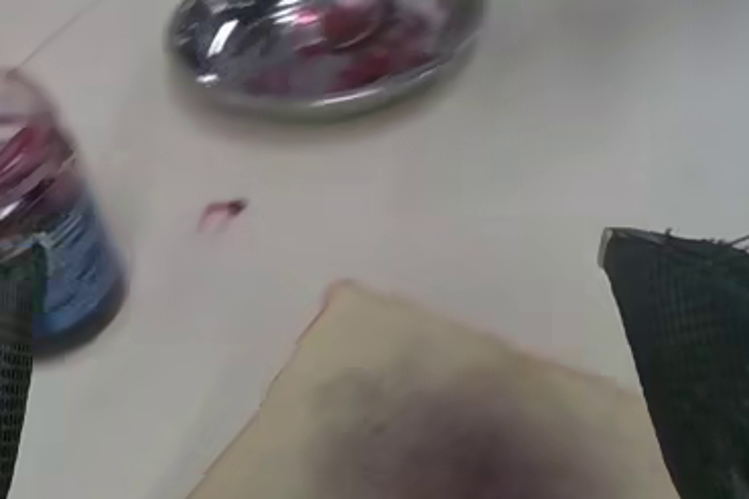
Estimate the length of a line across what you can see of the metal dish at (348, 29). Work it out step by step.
Physical size ≈ 13.3 cm
Edges: (169, 29), (475, 29)
Size in the image = 475 - 169 = 306 px
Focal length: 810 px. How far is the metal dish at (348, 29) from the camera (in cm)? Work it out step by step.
Depth = focal length · physical size / size in the image = 810 · 13.3 / 306 = 35.2 cm
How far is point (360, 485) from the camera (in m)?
0.194
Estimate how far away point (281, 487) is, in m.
0.197
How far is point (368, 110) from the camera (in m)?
0.323
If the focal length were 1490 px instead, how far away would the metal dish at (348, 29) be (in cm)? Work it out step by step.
Depth = focal length · physical size / size in the image = 1490 · 13.3 / 306 = 64.8 cm
